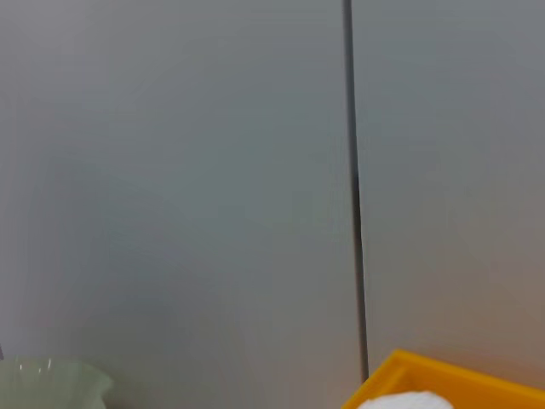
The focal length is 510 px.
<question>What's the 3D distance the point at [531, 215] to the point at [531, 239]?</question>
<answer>1.4 cm</answer>
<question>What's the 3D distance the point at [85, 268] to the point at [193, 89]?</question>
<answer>19.7 cm</answer>
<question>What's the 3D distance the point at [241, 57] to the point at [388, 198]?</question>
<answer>12.8 cm</answer>
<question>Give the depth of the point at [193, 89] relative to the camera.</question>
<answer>34.8 cm</answer>
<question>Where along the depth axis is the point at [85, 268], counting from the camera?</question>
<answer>44.5 cm</answer>
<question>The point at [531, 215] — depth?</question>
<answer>28.5 cm</answer>
